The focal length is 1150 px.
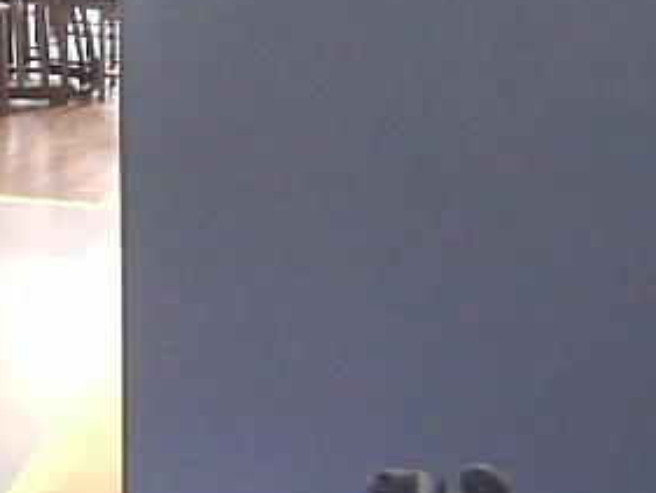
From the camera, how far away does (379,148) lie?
482 mm

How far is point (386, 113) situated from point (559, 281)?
4.09 inches

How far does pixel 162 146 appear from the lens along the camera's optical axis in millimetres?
490

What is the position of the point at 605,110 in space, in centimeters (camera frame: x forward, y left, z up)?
(46.8, -11.5, 5.6)

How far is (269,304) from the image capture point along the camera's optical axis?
0.505 meters

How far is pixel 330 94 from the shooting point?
18.81 inches

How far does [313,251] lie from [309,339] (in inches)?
1.61

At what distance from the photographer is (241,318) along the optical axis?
1.667 feet

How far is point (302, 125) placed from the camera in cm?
48.2

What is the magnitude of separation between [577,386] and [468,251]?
80mm

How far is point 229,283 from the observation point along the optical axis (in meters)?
0.504

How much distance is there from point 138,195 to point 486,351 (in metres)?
0.164

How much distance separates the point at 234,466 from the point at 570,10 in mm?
250

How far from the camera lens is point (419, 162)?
0.482 meters

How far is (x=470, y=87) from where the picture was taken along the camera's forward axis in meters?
0.471

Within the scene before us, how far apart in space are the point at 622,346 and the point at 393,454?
0.114 m

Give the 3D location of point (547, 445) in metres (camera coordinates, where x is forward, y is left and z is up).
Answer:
(0.513, -0.099, -0.090)

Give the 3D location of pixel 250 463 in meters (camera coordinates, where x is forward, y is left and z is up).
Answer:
(0.527, 0.034, -0.099)
